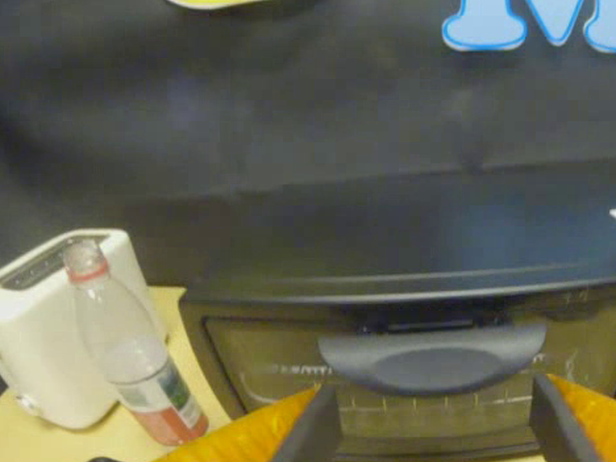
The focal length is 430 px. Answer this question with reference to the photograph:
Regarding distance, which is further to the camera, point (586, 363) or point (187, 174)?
point (187, 174)

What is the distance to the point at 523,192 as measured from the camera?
32.7 cm

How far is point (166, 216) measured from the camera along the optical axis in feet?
2.19

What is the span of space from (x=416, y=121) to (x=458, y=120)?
60 mm

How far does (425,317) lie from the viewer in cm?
19.6

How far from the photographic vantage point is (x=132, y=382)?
0.30 m

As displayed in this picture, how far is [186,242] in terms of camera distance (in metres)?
0.69

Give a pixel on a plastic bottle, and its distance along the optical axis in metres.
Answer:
(130, 359), 0.298 metres

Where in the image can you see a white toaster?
(32, 327)

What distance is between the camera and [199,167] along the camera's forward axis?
0.63 m

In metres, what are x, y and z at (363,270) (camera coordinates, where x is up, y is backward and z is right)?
(-0.025, -0.230, 0.030)

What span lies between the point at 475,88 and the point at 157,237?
56.7 centimetres

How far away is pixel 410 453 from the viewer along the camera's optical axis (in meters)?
0.26

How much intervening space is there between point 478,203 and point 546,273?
13.8 centimetres

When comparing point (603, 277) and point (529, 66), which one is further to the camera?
point (529, 66)

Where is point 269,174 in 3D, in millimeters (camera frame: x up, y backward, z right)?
(93, -617, -59)

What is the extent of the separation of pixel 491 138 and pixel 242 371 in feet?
1.59

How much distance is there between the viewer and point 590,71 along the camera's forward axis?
46.6 cm

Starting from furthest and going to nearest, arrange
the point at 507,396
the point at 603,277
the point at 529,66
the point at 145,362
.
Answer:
the point at 529,66
the point at 145,362
the point at 507,396
the point at 603,277

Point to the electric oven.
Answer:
(440, 340)
